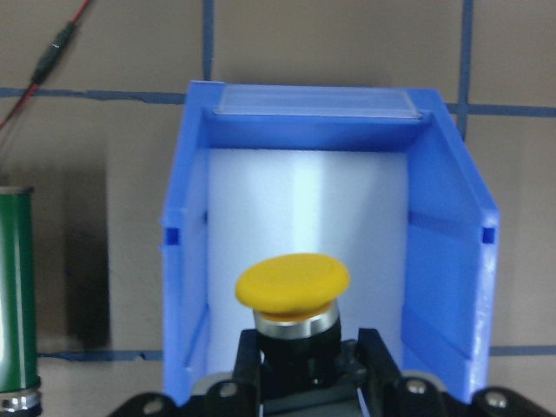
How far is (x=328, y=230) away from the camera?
0.35m

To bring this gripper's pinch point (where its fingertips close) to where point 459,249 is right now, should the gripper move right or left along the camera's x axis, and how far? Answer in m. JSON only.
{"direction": "right", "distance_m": 0.109}

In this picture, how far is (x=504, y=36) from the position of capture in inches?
14.83

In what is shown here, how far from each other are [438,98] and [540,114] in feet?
0.46

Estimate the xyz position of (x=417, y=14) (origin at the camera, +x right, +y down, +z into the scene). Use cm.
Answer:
(12.6, -17.8, 37.0)

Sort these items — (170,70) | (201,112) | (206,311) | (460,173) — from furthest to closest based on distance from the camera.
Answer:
(170,70) → (206,311) → (201,112) → (460,173)

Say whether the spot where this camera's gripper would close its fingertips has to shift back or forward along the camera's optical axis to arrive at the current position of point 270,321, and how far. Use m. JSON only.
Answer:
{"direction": "back", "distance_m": 0.021}

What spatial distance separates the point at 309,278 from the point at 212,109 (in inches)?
7.46

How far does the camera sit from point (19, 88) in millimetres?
351

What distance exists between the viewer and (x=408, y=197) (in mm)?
351

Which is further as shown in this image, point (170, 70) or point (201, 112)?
point (170, 70)

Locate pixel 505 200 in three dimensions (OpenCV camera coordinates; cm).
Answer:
(21.7, -0.8, 38.9)

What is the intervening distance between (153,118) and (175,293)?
187 millimetres

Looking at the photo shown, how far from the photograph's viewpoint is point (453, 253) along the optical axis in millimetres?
279

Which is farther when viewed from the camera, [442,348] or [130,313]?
[130,313]

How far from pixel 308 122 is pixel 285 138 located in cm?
2.9

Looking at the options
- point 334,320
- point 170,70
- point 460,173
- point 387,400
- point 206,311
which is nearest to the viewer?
point 387,400

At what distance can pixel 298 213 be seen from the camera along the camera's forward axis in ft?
1.14

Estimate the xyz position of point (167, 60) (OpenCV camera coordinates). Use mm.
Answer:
(-100, -131, 358)

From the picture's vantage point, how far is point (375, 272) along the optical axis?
1.166 feet

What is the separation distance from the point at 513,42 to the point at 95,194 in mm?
411

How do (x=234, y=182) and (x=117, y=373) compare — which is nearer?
(x=234, y=182)

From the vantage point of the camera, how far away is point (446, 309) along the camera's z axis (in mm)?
289

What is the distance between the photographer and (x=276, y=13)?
361 mm

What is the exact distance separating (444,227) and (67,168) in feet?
1.04

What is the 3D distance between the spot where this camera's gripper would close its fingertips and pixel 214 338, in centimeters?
20.7

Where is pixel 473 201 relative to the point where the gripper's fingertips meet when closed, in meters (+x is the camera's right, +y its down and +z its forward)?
(0.110, -0.062, 0.094)
